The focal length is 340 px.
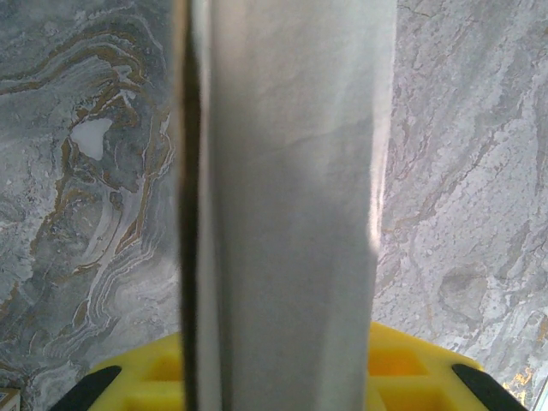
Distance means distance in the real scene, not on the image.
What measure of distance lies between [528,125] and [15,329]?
299 millimetres

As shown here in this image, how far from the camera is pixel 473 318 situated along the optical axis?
19.5cm

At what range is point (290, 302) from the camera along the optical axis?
48 mm

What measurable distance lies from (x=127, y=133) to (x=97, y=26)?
0.05m

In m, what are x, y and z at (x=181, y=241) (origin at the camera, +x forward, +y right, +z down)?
(0.177, -0.051, 0.018)

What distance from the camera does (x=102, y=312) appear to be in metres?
0.18

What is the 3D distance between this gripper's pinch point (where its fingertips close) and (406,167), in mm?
125

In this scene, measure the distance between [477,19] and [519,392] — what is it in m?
0.22

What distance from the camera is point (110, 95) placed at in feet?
0.55

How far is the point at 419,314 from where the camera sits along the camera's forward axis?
0.19 meters

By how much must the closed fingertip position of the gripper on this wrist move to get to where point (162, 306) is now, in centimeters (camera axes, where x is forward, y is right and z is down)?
(8.9, -6.4, 1.9)

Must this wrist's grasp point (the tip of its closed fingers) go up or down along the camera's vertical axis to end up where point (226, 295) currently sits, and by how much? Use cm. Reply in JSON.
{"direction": "up", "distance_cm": 2.2}

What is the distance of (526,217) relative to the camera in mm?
189

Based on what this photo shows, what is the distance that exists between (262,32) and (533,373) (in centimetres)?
25.6

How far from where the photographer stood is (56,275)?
0.576ft

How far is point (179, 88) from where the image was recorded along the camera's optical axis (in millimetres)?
168

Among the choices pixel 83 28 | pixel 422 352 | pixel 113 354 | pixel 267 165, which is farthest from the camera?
pixel 113 354

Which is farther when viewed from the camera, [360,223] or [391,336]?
[391,336]

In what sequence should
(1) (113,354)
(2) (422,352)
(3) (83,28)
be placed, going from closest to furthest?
(2) (422,352) → (3) (83,28) → (1) (113,354)

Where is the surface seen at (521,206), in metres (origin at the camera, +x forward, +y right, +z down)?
(0.188, 0.138, 0.000)

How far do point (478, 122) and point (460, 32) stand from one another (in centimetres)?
4.8

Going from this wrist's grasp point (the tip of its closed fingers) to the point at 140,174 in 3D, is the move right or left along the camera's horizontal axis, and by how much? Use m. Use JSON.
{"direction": "left", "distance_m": 0.072}

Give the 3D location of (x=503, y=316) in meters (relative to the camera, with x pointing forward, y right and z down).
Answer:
(0.197, 0.133, 0.065)

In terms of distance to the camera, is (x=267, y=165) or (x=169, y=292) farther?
(x=169, y=292)

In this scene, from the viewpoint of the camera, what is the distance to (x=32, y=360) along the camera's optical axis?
7.11 inches

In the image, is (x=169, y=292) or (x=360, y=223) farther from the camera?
(x=169, y=292)
